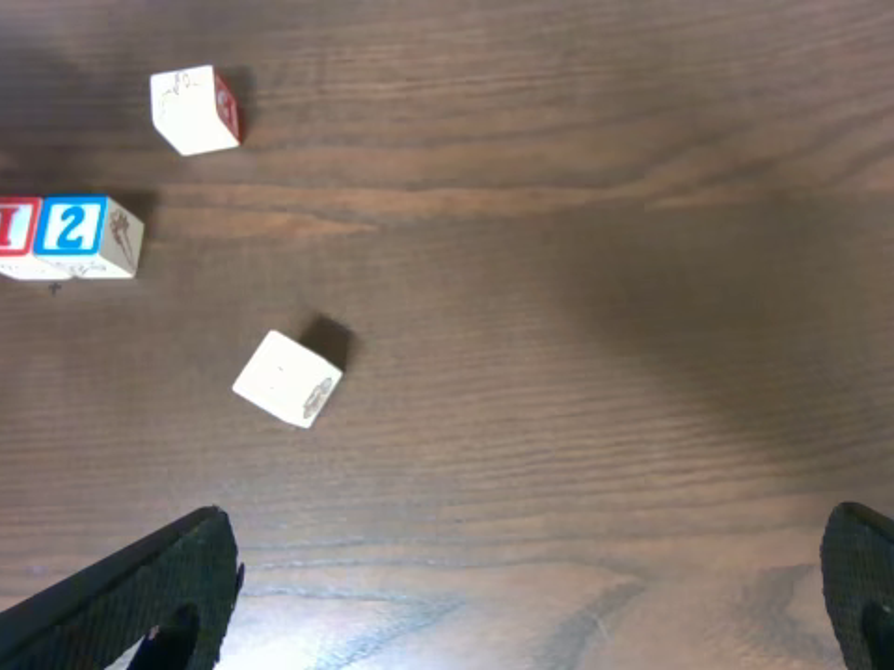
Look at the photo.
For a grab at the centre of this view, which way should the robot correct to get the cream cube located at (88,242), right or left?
left
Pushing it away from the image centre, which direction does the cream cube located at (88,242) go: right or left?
left
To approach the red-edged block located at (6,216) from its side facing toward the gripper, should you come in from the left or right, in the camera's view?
right
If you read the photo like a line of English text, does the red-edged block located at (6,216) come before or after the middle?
before
